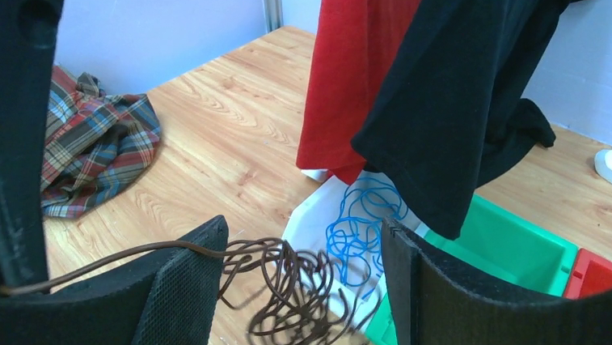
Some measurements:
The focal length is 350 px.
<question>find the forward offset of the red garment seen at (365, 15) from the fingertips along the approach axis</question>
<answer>about 0.181 metres</answer>
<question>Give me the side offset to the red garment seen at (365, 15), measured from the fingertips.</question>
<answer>right: 0.041 metres</answer>
